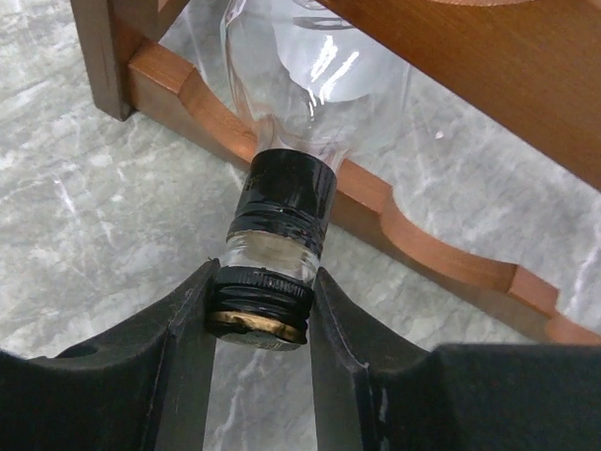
Check which of the spot at pixel (145, 180) and the spot at pixel (534, 227) is farther from the camera.

The spot at pixel (534, 227).

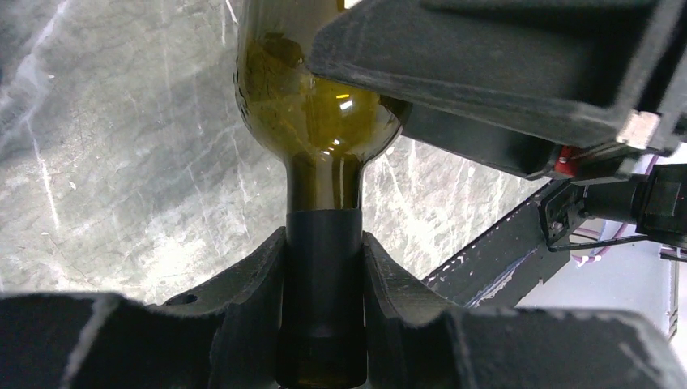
Check which of the spot at pixel (130, 65) and the spot at pixel (369, 82) is farther from the camera.

The spot at pixel (130, 65).

